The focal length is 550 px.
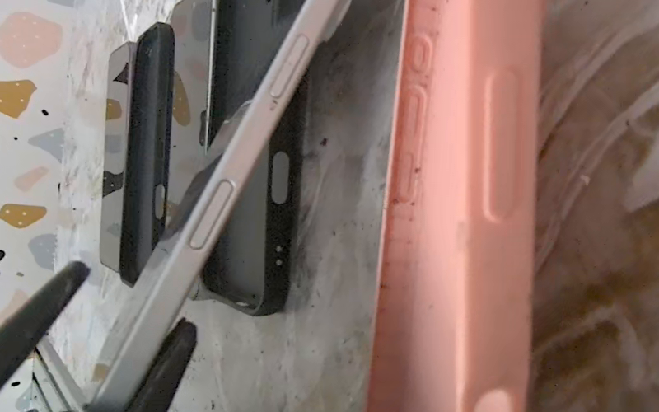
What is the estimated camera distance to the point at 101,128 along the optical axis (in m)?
0.54

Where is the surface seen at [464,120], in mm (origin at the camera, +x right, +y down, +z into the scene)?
(17, -10, 68)

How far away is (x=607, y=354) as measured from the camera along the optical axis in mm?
107

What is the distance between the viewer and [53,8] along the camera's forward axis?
29.70 inches

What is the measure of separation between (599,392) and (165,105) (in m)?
0.31

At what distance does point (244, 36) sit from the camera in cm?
27.8

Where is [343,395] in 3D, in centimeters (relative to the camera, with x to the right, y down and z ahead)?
(0.7, 6.1, 19.5)

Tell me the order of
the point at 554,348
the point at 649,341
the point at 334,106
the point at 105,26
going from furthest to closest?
the point at 105,26
the point at 334,106
the point at 554,348
the point at 649,341

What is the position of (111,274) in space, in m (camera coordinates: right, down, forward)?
(-0.152, 0.049, 0.483)

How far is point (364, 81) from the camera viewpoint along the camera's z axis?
195 millimetres

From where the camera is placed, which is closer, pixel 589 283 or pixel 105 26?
pixel 589 283

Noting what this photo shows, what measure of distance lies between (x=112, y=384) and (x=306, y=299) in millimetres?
83

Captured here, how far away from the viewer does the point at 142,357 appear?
0.494 ft

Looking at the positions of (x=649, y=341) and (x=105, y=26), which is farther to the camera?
(x=105, y=26)

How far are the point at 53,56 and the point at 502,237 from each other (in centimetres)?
77.6

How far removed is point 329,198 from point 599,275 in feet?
0.38

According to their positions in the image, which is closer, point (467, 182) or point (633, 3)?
point (467, 182)

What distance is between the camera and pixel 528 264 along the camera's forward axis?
68 mm

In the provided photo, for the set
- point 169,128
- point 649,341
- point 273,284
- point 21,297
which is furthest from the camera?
point 21,297

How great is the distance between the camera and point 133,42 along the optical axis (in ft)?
1.40

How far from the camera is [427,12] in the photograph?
0.13 m

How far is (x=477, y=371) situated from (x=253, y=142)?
0.341 ft
